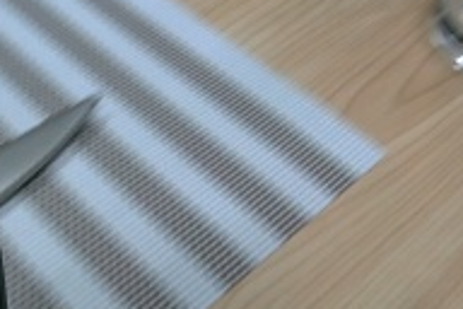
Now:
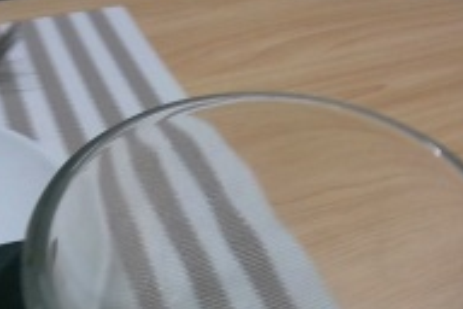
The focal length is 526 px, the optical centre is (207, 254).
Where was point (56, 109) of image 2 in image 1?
out of view
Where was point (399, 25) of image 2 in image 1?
out of view
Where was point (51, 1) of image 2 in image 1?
out of view
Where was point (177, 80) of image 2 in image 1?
out of view
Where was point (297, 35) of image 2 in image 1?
out of view
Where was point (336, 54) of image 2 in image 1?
out of view
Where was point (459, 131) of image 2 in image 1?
out of view
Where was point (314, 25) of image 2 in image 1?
out of view
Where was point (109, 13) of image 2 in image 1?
out of view
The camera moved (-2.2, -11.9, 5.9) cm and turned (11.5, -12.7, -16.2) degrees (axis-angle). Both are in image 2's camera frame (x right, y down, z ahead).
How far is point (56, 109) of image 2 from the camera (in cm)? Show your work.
In image 1: out of view, so can't triangulate
Estimated depth ≈ 27.4 cm
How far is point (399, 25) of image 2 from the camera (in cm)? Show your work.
In image 1: out of view, so can't triangulate
Estimated depth ≈ 34.7 cm
